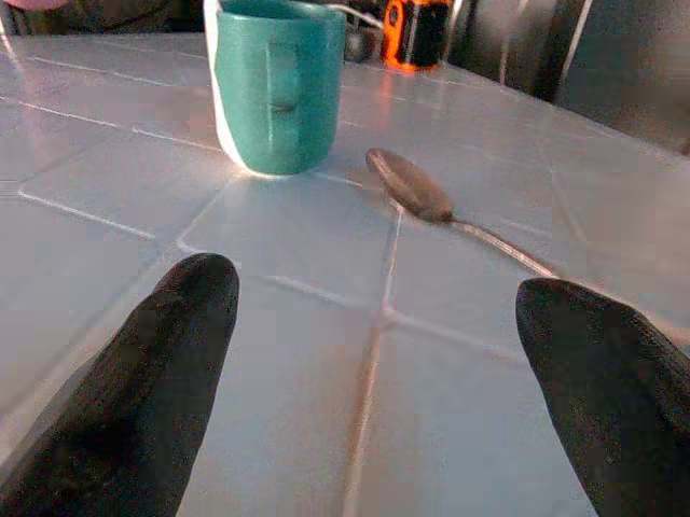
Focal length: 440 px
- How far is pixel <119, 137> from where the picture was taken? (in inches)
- About 12.3 inches
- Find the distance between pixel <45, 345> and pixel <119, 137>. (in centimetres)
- About 20.2 centimetres
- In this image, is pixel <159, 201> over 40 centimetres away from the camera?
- No
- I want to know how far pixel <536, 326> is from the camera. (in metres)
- About 0.094 metres
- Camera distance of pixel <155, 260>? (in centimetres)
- About 20.2 centimetres
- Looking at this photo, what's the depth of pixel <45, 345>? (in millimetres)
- About 157 millimetres
